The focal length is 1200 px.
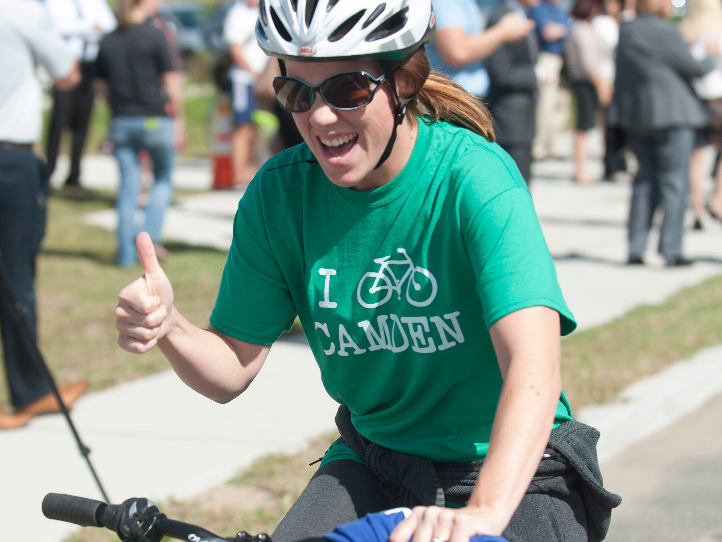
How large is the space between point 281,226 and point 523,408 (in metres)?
0.69

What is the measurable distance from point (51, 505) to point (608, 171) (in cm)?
1312

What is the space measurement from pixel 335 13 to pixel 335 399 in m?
0.81

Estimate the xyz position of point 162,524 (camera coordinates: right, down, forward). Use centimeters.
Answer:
(-33, 42, 198)

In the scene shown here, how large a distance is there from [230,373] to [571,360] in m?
4.83

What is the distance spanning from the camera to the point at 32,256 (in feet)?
19.6

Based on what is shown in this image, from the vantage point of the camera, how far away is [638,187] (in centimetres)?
976

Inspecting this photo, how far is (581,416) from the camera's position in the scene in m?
6.03

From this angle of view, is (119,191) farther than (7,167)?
Yes

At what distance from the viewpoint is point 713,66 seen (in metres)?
9.79

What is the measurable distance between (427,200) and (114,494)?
3.09m

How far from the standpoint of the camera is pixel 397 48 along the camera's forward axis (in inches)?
89.4

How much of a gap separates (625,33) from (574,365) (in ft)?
12.4

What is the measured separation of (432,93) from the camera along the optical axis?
99.4 inches

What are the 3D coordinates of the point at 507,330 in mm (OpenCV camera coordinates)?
(257, 104, 2136)

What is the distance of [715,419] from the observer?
662 centimetres

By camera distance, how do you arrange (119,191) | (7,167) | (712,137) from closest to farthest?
(7,167) → (119,191) → (712,137)

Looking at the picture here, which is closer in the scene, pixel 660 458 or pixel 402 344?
pixel 402 344

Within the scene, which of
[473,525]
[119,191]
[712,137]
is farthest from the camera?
[712,137]

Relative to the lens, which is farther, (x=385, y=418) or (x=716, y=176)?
(x=716, y=176)

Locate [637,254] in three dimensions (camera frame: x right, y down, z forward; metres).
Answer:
(2.22, -0.13, 9.88)

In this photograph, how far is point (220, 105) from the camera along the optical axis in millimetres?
13606

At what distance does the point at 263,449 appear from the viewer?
5600 millimetres
